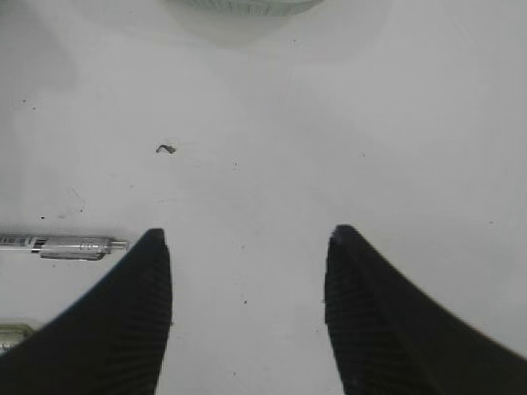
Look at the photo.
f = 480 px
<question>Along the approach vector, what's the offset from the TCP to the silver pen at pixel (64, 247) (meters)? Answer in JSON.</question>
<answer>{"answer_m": 0.175}</answer>
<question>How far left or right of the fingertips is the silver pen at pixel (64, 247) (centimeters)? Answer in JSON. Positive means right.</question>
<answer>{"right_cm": -12.0}</answer>
